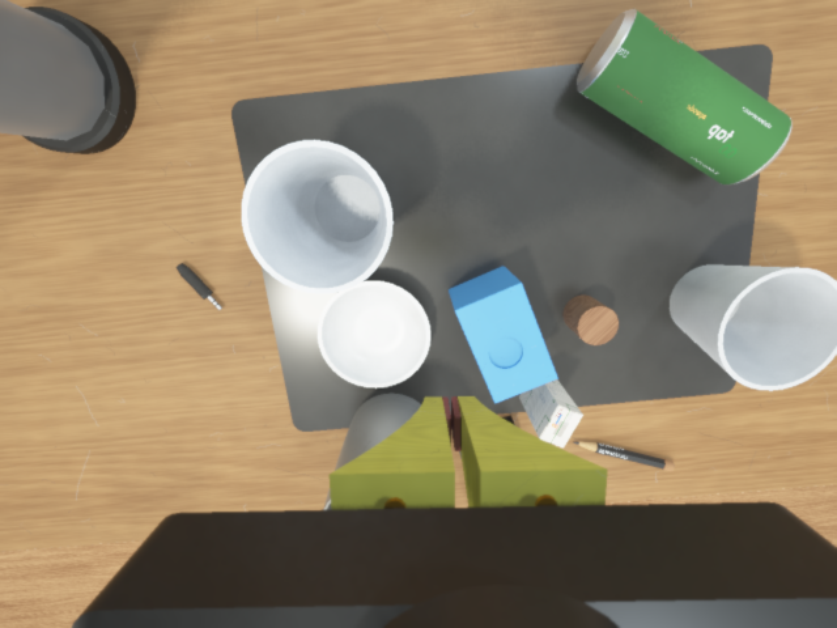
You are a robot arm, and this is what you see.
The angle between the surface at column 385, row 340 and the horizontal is 0 degrees.
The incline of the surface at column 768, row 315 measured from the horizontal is 81 degrees.
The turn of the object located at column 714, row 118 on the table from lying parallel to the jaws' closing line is 30 degrees.
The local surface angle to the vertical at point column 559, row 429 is 90 degrees.
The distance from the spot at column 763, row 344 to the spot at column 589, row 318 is 13.3cm.
